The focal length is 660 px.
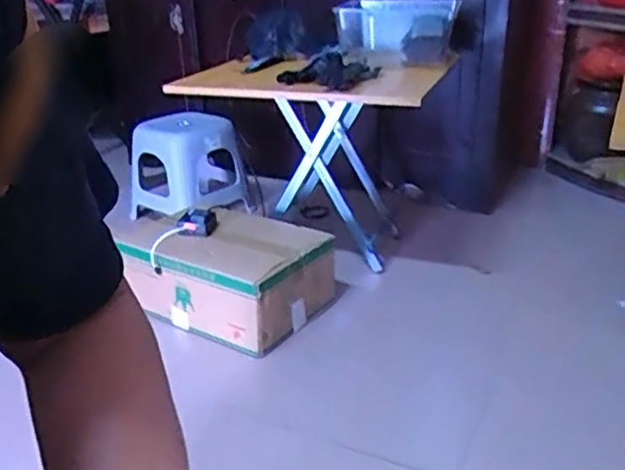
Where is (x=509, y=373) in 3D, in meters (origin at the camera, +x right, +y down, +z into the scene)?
(0.491, 0.344, 1.637)

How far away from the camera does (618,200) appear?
2.23 m

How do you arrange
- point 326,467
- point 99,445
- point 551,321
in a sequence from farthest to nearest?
point 551,321
point 326,467
point 99,445

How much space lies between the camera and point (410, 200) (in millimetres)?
2150

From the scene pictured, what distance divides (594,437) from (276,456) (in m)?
0.72

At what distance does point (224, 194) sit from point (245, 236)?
2.147ft

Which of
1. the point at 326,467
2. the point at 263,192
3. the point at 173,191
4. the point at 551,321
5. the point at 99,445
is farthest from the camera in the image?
the point at 263,192

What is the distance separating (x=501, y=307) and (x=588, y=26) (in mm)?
980

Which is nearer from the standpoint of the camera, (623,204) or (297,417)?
(297,417)

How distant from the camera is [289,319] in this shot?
1402 mm

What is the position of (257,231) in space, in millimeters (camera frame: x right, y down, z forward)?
(-128, -9, 1515)

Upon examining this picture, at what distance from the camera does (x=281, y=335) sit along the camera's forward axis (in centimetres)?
139.8

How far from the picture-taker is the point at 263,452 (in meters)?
1.23

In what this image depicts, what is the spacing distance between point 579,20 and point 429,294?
1.06 meters

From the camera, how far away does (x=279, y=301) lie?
4.545 ft

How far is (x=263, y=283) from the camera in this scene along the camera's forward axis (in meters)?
1.36

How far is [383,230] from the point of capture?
1.83 meters

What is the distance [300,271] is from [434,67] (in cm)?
57.1

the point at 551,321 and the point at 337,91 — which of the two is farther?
the point at 551,321

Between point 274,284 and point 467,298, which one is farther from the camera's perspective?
point 467,298

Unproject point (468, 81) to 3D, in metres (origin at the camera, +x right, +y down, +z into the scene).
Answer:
(0.442, -0.434, 1.862)

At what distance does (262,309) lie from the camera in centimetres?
131.3

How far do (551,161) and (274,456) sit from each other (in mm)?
1844
